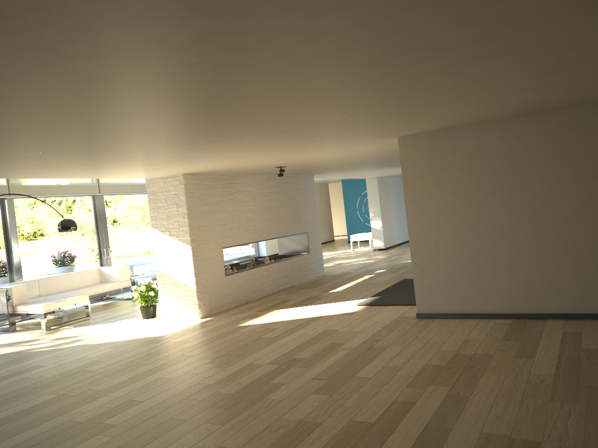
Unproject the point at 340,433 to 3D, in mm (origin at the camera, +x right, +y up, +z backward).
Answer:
(234, -1230, -2940)

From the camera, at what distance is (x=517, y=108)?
444cm

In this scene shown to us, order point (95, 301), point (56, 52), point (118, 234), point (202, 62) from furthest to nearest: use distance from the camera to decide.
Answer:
point (118, 234) > point (95, 301) > point (202, 62) > point (56, 52)

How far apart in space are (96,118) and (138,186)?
8.78 m

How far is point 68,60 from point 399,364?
10.5 feet

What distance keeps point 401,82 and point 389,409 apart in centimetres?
198

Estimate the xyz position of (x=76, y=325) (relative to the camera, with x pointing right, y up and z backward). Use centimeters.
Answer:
(-320, -156, -746)

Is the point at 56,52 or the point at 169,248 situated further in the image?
the point at 169,248

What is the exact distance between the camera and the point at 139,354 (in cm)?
533

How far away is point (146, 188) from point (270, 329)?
2822mm

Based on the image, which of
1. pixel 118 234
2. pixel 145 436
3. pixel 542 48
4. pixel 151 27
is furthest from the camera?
pixel 118 234

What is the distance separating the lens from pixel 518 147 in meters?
4.95

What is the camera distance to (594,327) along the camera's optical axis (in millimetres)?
4468

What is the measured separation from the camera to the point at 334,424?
3066 mm

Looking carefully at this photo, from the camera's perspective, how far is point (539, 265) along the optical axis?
16.1ft

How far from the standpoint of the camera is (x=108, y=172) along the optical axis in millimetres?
5786

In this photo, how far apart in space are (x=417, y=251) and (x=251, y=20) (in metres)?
4.11

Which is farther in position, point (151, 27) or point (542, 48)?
point (542, 48)

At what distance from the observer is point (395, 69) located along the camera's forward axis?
266 centimetres

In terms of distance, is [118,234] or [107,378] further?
[118,234]

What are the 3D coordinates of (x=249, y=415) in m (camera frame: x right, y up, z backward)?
(-0.32, -1.29, -3.37)

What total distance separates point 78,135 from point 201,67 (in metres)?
1.60

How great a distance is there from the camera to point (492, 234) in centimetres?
511
